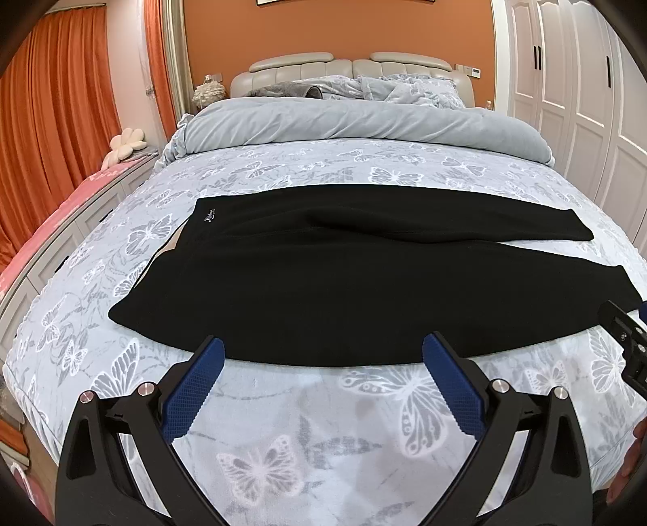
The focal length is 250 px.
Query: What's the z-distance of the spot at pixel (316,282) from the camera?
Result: 11.2 inches
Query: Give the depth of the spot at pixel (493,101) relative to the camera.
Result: 59.6 inches
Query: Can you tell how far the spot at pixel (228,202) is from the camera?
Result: 18.6 inches
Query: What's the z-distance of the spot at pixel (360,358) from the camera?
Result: 8.6 inches
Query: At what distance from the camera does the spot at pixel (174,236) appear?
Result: 16.1 inches
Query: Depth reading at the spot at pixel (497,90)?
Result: 56.4 inches
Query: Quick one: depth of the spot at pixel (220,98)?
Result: 64.0 inches
